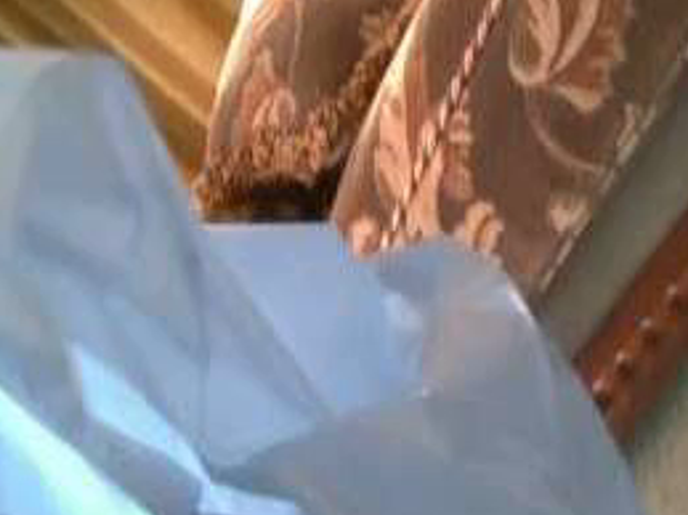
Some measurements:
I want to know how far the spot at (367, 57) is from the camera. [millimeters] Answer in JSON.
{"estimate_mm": 996}
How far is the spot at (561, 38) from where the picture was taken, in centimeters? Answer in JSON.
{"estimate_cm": 77.0}
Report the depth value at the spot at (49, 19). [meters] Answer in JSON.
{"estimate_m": 2.591}
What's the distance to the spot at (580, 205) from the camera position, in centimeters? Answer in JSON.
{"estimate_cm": 81.3}
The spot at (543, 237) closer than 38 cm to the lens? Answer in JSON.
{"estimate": false}
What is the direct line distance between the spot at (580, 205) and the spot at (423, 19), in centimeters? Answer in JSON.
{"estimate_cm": 20.7}
